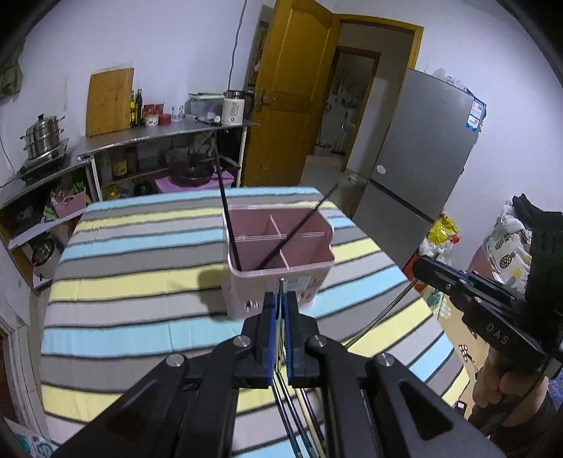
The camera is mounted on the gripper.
Q: How far are the spot at pixel (266, 366) and the spot at pixel (156, 290) from each other? Report lengths in inches.
A: about 12.3 inches
Q: need distance the spot at pixel (328, 118) to the spot at pixel (241, 377)
Report lengths in inches.
A: about 158.1 inches
Q: which of the spot at pixel (241, 377) and the spot at pixel (156, 290) does the camera see from farther away
A: the spot at pixel (156, 290)
Q: From this vantage point, how far off is the spot at pixel (328, 118)? Report lengths in inches.
A: about 129.8 inches
Q: In the actual world, the spot at pixel (364, 84) is how far from the spot at pixel (285, 155)? Report lengths in inches.
A: about 93.3 inches
Q: If I'm looking through this camera, how far away is the spot at pixel (266, 366)? Report lengths in inches.
A: about 2.7 inches
Q: Could you check which is nearer to the camera, the spot at pixel (217, 321) or the spot at pixel (364, 84)?
A: the spot at pixel (217, 321)
